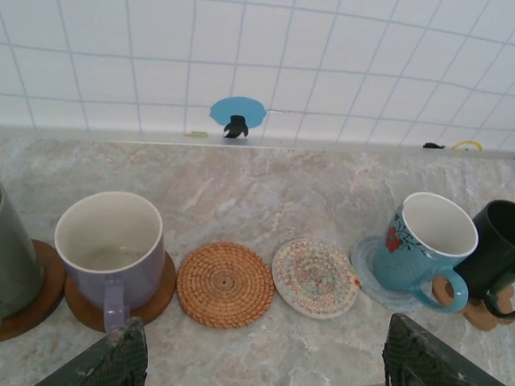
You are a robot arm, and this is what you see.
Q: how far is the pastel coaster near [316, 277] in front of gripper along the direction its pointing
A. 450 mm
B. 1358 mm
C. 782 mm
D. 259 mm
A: D.
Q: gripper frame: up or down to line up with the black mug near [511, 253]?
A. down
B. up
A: A.
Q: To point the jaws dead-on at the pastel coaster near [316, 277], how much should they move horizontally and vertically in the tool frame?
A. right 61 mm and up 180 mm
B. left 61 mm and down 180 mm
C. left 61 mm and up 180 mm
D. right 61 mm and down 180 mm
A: D.
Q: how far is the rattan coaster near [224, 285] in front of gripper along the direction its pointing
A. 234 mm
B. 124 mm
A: A.
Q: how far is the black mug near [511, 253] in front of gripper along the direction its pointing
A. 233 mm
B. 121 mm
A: A.
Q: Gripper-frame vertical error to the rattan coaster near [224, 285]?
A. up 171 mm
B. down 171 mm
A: B.
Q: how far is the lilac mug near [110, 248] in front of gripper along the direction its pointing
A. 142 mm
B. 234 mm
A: B.
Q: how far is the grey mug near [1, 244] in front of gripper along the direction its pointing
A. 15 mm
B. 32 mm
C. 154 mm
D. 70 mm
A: C.
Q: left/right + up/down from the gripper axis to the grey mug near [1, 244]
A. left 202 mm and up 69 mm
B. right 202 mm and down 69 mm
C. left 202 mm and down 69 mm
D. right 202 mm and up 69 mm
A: C.
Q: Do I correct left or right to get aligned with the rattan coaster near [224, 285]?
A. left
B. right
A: A.
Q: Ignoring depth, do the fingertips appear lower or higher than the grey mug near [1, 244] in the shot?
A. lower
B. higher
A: A.
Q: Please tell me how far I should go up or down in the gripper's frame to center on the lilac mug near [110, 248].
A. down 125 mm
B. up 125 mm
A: A.
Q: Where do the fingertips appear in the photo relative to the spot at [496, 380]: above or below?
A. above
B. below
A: A.
